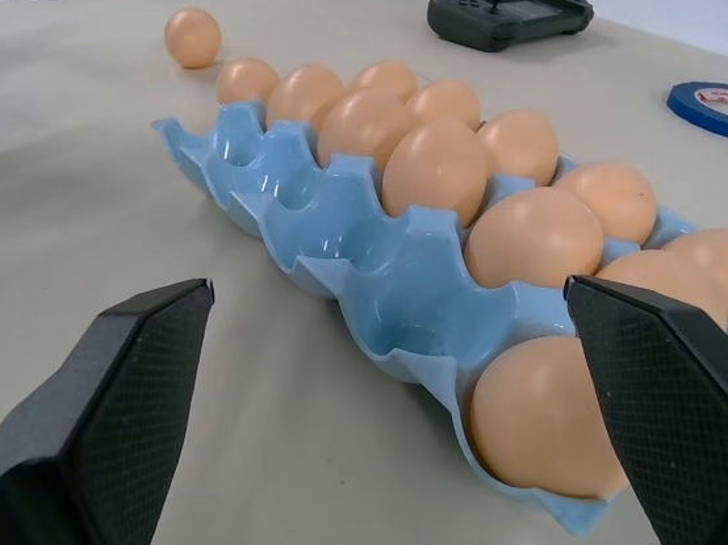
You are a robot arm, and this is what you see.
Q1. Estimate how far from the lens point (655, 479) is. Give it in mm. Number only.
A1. 74

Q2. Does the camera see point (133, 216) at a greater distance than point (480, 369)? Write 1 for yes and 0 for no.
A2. 1

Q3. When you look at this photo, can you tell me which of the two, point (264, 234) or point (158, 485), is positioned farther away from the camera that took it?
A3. point (264, 234)

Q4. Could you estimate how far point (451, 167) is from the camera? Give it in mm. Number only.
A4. 200

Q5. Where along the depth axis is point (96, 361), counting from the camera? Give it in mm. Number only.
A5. 65

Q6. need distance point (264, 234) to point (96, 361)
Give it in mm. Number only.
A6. 112

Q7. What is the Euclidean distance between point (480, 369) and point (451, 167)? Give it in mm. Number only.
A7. 85

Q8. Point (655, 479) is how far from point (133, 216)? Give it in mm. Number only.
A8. 232

